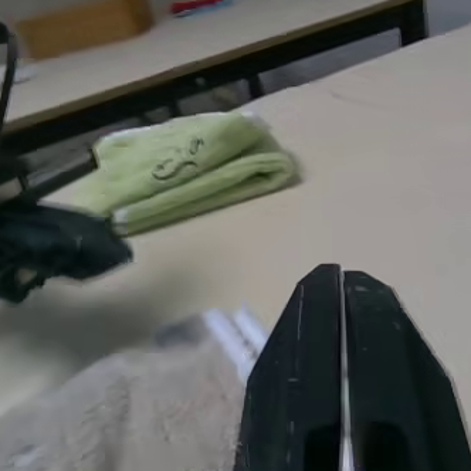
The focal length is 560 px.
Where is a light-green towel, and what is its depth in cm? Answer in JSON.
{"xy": [187, 168], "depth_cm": 44.5}
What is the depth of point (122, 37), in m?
1.662
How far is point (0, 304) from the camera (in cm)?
37.6
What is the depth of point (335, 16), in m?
1.228
